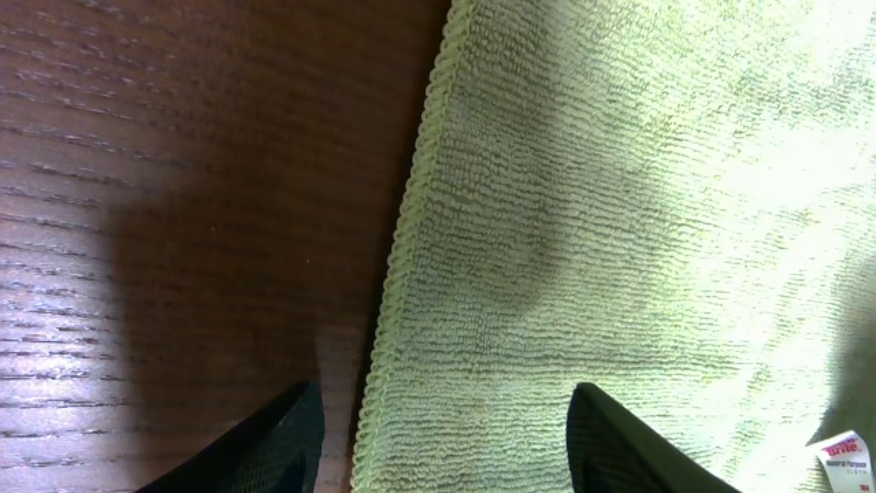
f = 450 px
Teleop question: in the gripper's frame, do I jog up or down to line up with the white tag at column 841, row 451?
Down.
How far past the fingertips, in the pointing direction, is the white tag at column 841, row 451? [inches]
Around 3.1 inches.
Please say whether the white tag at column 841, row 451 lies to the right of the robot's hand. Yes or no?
Yes.
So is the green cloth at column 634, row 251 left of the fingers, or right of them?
Right.
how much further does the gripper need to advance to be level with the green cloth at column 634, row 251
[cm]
Around 5.1 centimetres.
